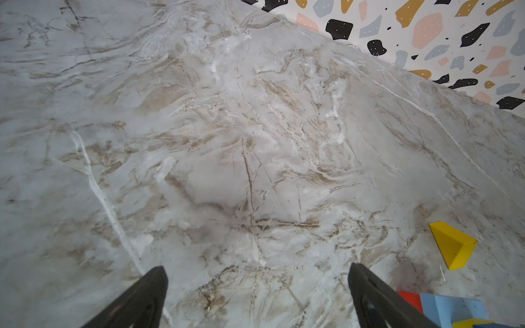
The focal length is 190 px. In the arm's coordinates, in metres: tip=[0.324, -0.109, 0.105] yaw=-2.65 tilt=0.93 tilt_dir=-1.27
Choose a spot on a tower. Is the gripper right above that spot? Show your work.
Tower: pixel (454, 308)
Spot straight below the gripper: (232, 273)
Gap right in the picture ≈ 0.209 m
Gap up in the picture ≈ -0.030 m
Picture right, in the arm's axes = (cos(yaw), sin(yaw)) = (cos(-2.65), sin(-2.65)) = (-0.882, -0.472)
Picture up, in the arm's axes = (-sin(yaw), cos(yaw)) = (0.472, -0.882)
Move = gap right * picture right + gap up * picture up = 0.209 * (-0.882, -0.472) + (-0.030) * (0.472, -0.882) = (-0.198, -0.072) m
Goal = tip + move = (0.324, -0.109) + (-0.198, -0.072) = (0.126, -0.181) m
Length of the move = sqrt((-0.198)^2 + (-0.072)^2) = 0.211 m
Lined up (within 0.02 m)? 0.211 >= 0.02, so no
